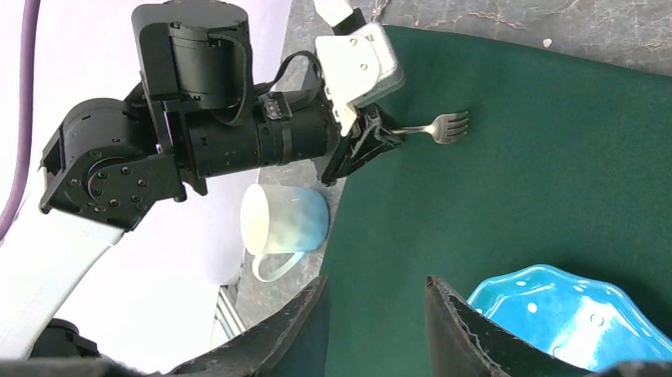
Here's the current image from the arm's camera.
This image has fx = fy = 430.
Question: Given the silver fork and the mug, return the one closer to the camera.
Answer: The silver fork.

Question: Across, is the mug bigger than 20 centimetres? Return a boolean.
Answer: False

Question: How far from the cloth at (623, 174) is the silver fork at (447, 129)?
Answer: Approximately 15.6 centimetres.

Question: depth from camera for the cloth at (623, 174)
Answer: Approximately 27.6 centimetres.

